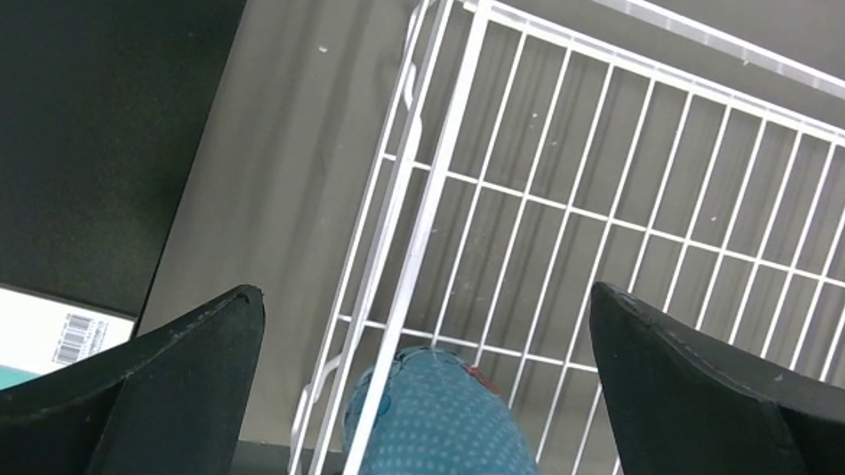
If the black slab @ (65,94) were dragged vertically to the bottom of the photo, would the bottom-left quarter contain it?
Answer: Yes
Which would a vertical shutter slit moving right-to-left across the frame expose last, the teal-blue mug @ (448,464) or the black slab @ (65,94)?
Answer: The black slab
